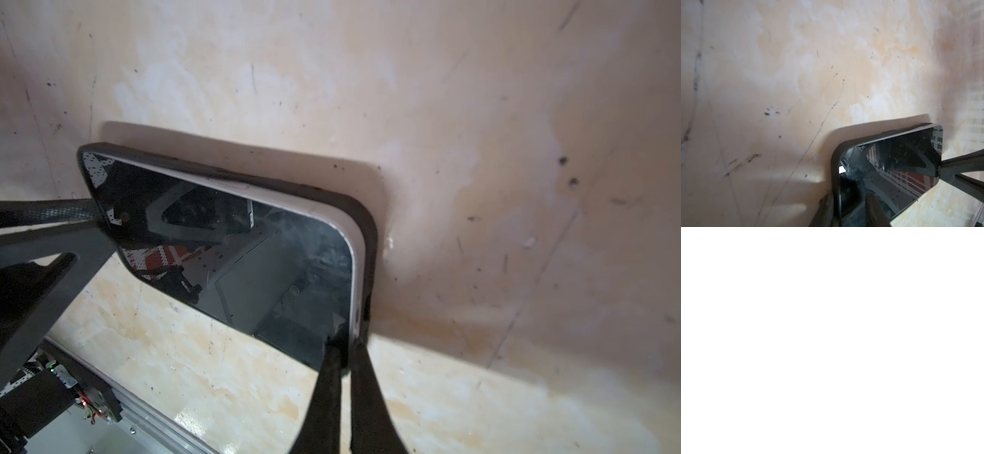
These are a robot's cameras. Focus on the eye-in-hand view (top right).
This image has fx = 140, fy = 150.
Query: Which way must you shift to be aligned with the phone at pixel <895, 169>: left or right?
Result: Right
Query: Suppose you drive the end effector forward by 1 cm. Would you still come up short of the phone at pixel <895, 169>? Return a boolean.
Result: True
